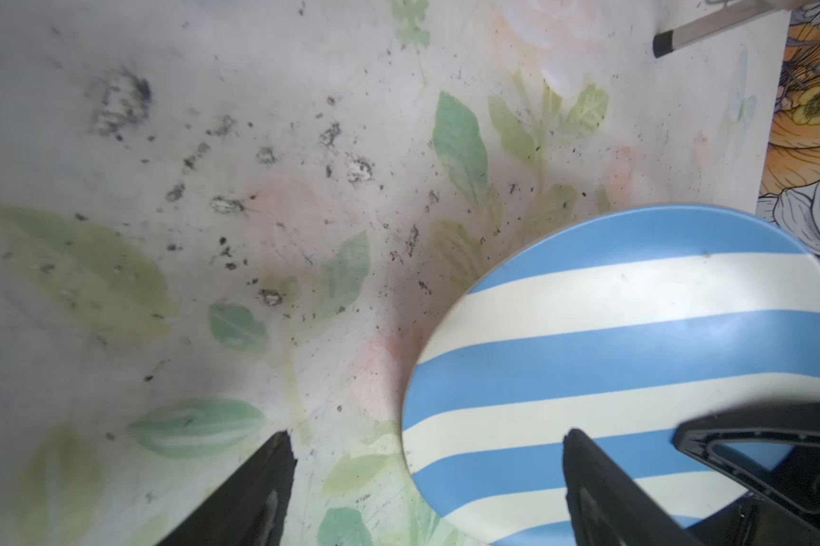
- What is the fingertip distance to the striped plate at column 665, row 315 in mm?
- 116 millimeters
